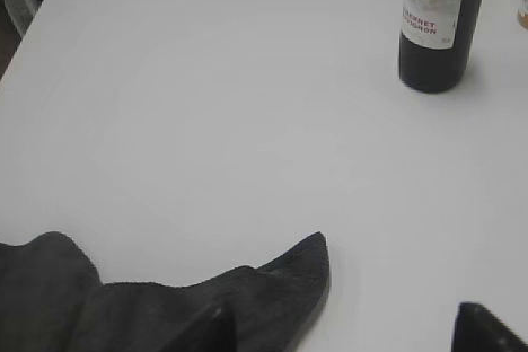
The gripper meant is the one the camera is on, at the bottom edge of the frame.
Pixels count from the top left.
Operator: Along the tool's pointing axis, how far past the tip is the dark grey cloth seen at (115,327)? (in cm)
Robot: 15.2 cm
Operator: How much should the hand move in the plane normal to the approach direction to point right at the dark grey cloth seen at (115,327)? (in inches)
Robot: left 4.7 in, down 3.8 in
